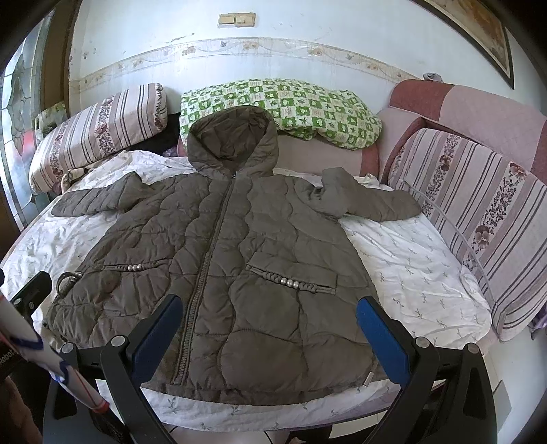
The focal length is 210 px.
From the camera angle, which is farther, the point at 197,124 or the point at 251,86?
the point at 251,86

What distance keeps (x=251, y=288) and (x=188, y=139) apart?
0.50 m

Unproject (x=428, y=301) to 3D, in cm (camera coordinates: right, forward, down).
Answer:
(30.6, 30.8, 12.7)

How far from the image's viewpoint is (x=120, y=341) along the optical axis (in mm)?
61

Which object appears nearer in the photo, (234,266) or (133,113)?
(234,266)

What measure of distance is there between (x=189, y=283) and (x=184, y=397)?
0.16m

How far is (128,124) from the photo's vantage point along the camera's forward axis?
23.32 inches

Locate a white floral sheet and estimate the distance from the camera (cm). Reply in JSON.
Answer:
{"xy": [416, 266], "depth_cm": 39.4}

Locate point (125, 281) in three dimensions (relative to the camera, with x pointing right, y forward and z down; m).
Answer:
(-0.231, 0.273, 0.073)

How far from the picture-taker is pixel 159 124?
2.183ft

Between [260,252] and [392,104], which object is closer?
[260,252]

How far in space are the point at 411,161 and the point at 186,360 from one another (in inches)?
34.18

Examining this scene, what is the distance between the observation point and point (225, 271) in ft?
1.03

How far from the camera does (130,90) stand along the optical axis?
63.0cm

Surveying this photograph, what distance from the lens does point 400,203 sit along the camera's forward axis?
0.57m

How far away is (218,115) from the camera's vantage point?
0.51 m

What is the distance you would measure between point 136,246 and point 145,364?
0.35m

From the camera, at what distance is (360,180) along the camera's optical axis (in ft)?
2.38
